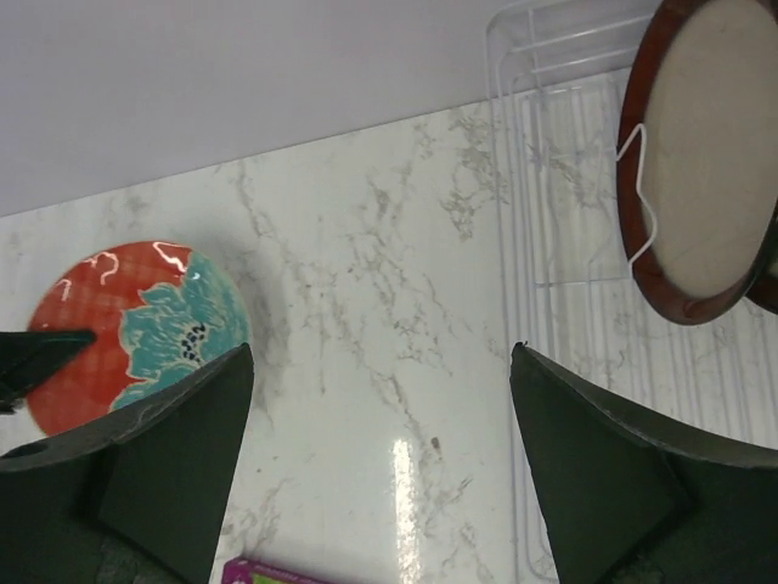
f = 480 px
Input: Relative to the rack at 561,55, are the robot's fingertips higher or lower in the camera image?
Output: lower
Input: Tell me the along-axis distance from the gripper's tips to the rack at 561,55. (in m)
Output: 0.331
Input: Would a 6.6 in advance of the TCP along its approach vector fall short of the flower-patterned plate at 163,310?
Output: yep
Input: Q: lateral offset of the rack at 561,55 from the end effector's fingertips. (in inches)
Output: right: 6.0
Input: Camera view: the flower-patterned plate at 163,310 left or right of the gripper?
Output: left
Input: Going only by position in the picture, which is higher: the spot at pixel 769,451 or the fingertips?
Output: the fingertips
